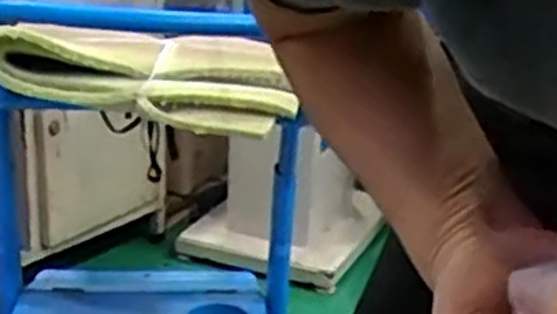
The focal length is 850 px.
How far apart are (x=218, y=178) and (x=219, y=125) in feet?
3.55

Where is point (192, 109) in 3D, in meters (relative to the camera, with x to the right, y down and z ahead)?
(-0.089, -0.050, 0.876)

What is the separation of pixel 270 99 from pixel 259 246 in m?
0.82

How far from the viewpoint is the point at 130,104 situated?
2.938 ft

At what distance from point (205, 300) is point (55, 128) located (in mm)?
593

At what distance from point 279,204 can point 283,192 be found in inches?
0.81

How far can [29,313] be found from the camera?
1013 mm

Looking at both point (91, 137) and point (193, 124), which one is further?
point (91, 137)

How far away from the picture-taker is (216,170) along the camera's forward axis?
6.378ft

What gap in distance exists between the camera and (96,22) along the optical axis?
0.94 metres

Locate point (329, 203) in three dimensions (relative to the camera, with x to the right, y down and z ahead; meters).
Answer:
(0.105, 0.098, 1.811)

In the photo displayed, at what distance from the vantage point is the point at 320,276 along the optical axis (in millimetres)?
1683

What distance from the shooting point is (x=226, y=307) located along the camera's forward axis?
107.6 centimetres

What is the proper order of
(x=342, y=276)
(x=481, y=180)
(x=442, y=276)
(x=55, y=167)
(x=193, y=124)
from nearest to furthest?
(x=442, y=276) → (x=481, y=180) → (x=193, y=124) → (x=55, y=167) → (x=342, y=276)

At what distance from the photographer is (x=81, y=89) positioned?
87.5cm

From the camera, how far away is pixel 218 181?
1.94 metres

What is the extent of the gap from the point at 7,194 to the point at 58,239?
49.7cm

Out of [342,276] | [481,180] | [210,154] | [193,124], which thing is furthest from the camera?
[210,154]

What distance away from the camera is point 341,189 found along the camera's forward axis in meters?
1.85

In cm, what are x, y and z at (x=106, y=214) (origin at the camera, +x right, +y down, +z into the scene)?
(-33.9, 11.3, 164.7)

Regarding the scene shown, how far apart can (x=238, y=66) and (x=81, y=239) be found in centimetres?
76.8

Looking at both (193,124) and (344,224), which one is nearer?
(193,124)
